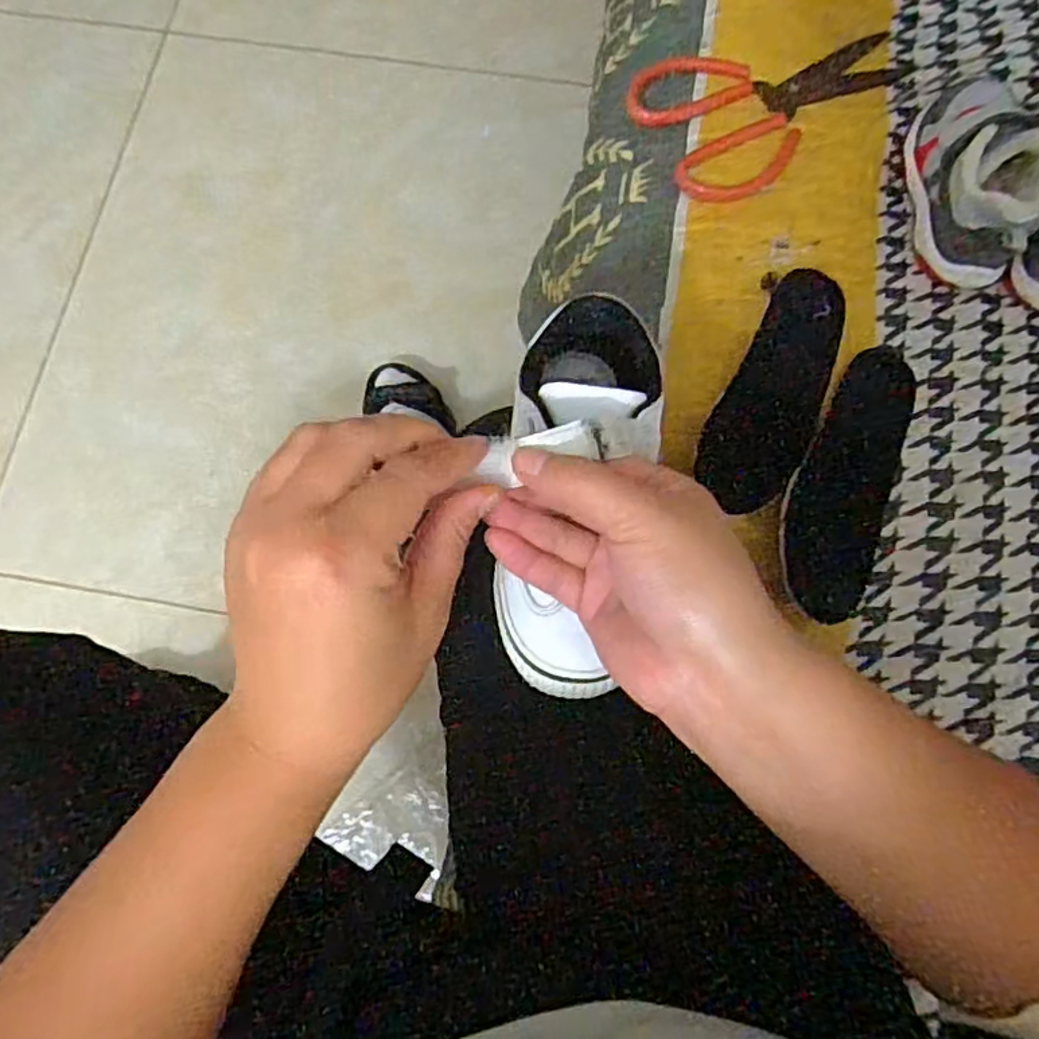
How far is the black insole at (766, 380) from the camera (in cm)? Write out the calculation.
Edge pixels: (834, 282), (721, 507)
True size parallel to the image plane ~ 16.0 cm
Apparent size = sqrt((834 - 721)**2 + (507 - 282)**2) = 252 px
Focal length ~ 750 px
Distance = focal length * true size / apparent size = 750 * 16.0 / 252 = 47.6 cm
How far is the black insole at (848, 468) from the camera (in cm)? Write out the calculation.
Edge pixels: (881, 345), (807, 617)
True size parallel to the image plane ~ 17.6 cm
Apparent size = sqrt((881 - 807)**2 + (617 - 345)**2) = 282 px
Distance = focal length * true size / apparent size = 750 * 17.6 / 282 = 46.8 cm
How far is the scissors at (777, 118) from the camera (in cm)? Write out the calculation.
Edge pixels: (626, 107), (907, 74)
True size parallel to the image plane ~ 21.1 cm
Apparent size = sqrt((907 - 626)**2 + (107 - 74)**2) = 283 px
Distance = focal length * true size / apparent size = 750 * 21.1 / 283 = 55.9 cm
